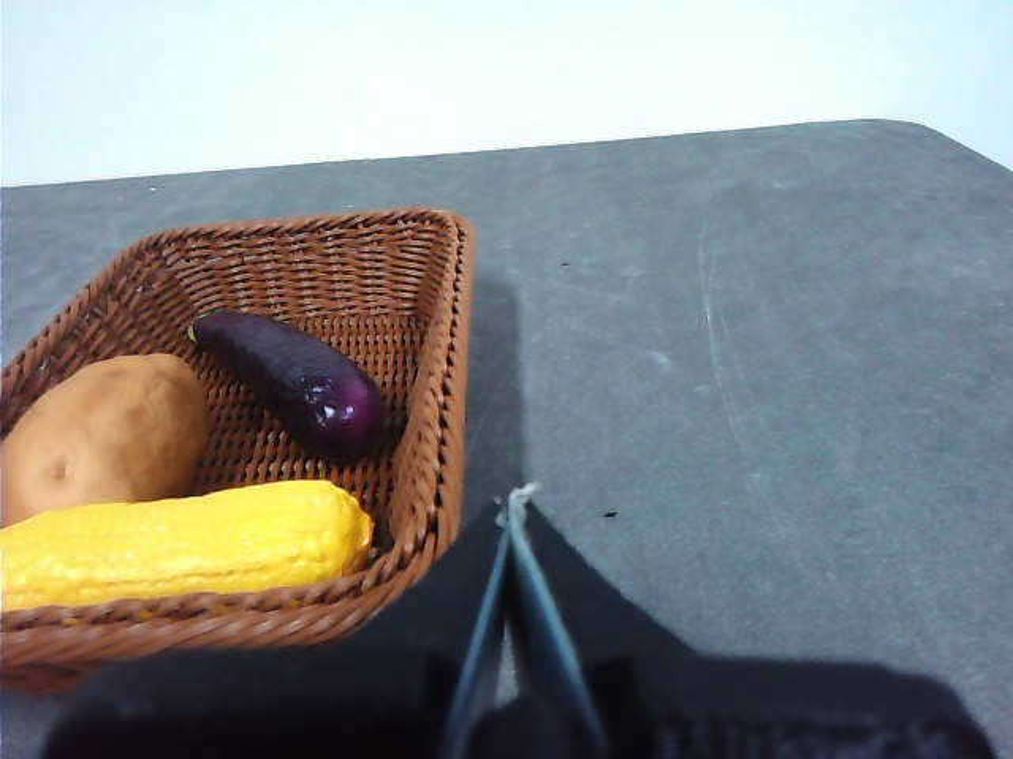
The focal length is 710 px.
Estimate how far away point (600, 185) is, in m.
0.612
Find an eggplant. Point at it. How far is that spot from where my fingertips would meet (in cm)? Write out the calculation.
Where the fingertips would meet: pixel (518, 514), depth: about 13.4 cm
Eggplant: pixel (293, 380), depth: about 30.2 cm
Ahead = object depth - fingertip depth = 30.2 - 13.4 = 16.8 cm
Right of the fingertips: about -9.5 cm
Down from the fingertips: about -2.5 cm
Total distance = sqrt(ahead^2 + right^2 + down^2) = sqrt(16.8^2 + (-9.5)^2 + (-2.5)^2) = 19.5 cm
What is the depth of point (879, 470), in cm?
30.2
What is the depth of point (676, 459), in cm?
31.7
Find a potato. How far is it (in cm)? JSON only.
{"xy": [103, 437], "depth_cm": 25.0}
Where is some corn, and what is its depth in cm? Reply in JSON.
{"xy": [174, 544], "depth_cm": 21.7}
